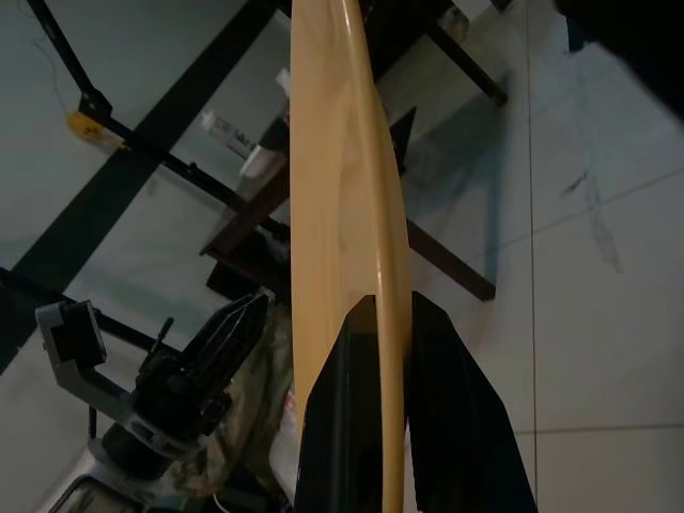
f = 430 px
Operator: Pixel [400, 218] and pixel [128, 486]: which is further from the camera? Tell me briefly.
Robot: Pixel [128, 486] sits farther back.
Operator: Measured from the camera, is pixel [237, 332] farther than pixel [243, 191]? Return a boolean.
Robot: false
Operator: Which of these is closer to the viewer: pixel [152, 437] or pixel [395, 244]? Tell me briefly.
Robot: Pixel [395, 244] is nearer.
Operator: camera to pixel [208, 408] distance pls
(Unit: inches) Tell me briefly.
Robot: Looks like 12.4 inches.
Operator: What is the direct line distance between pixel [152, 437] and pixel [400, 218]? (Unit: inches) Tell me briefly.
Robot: I get 11.5 inches.
